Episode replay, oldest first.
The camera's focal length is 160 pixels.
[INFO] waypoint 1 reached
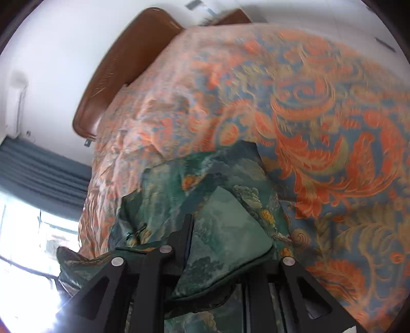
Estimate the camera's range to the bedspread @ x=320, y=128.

130 millimetres

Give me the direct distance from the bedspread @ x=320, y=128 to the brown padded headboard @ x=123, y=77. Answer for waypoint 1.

1851 millimetres

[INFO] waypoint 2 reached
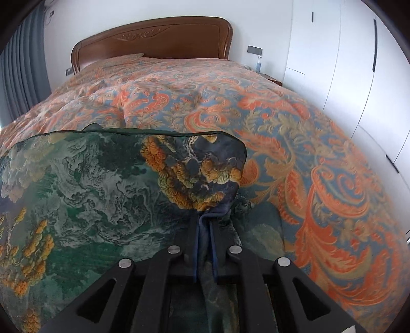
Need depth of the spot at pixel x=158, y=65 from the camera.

851 millimetres

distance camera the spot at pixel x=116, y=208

98 millimetres

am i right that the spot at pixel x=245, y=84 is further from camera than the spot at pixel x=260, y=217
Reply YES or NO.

YES

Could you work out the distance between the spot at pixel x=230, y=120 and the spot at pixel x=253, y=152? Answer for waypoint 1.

76 millimetres

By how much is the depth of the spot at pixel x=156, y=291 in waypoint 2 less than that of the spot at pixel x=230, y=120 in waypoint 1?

183 millimetres

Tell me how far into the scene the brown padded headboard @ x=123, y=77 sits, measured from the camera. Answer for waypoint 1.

1309 millimetres

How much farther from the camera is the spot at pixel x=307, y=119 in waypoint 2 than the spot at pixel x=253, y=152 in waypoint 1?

67 millimetres

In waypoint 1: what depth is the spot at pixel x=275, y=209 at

143 millimetres

